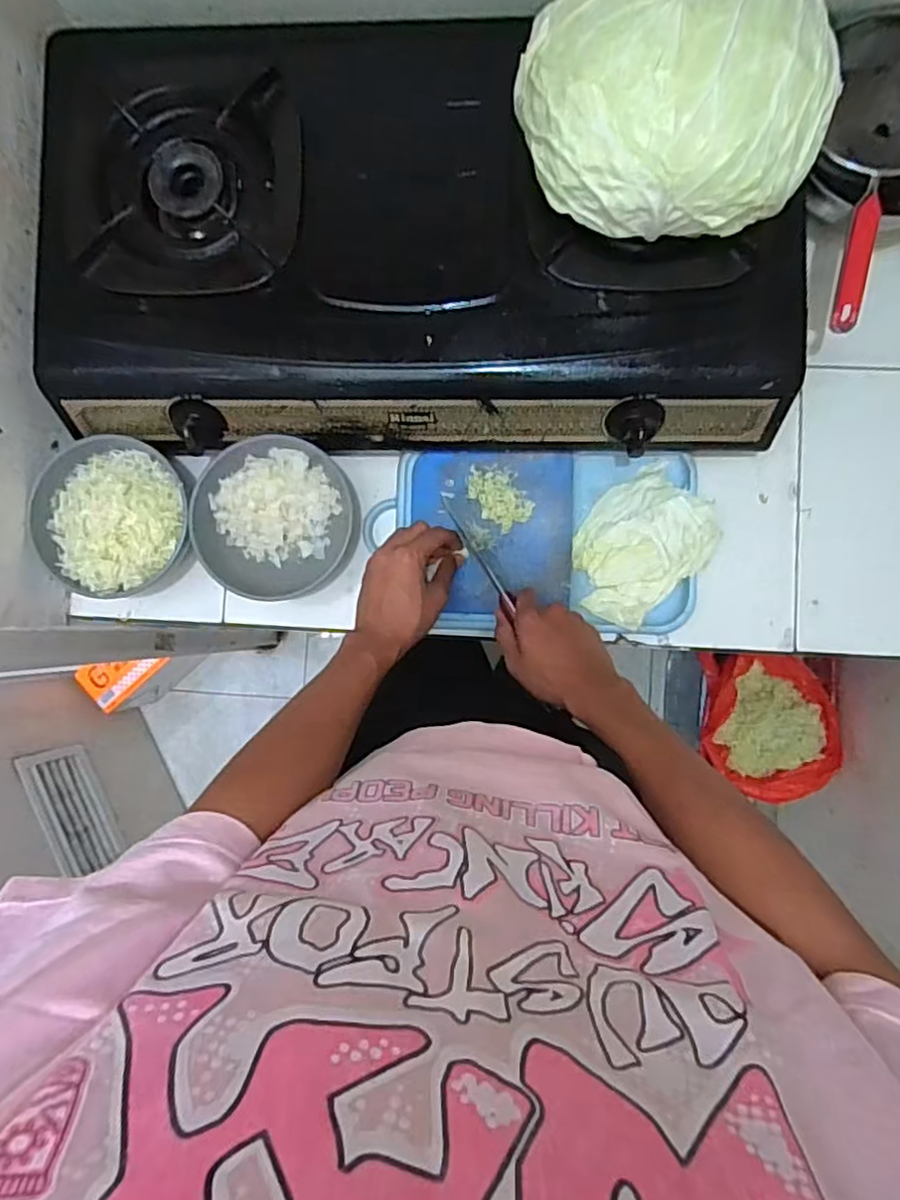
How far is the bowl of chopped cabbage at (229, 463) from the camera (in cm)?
68.3
